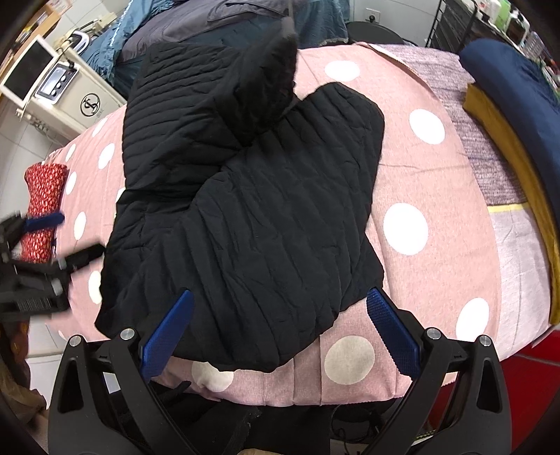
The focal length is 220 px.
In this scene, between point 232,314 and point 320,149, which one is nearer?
point 232,314

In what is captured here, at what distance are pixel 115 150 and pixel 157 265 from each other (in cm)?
37.8

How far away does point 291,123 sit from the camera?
247 mm

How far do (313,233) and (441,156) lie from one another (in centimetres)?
25.3

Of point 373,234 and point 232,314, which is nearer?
point 232,314

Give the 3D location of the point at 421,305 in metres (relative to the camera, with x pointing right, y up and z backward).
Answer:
(0.185, -0.102, -0.224)

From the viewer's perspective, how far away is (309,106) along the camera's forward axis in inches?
10.02

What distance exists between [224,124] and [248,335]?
0.188m

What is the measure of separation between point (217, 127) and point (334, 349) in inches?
11.00

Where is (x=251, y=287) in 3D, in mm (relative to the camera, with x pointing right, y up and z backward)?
(-23, -50, -175)

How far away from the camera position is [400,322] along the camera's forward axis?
0.256 feet

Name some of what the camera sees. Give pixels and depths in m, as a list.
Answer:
- pink polka-dot bed (437,245): 0.236 m
- black quilted jacket (244,209): 0.201 m

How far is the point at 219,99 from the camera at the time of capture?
156 mm

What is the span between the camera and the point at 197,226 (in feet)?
0.582

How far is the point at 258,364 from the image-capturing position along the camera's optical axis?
0.165m

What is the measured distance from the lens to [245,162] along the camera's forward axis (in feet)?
0.729

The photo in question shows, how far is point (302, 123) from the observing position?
0.247 meters
